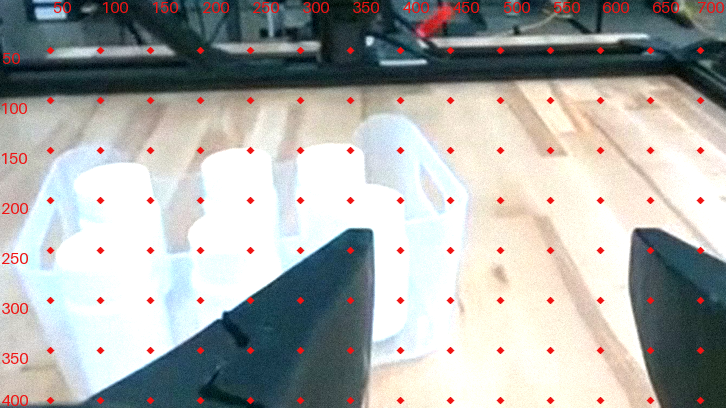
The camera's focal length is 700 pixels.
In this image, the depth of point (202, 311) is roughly 32 centimeters.
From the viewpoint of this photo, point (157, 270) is 31 centimeters away.
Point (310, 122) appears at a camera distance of 67 centimeters.
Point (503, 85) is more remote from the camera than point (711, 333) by 66 centimeters.
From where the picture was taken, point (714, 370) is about 8 centimeters away.
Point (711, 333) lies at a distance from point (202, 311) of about 26 centimeters.
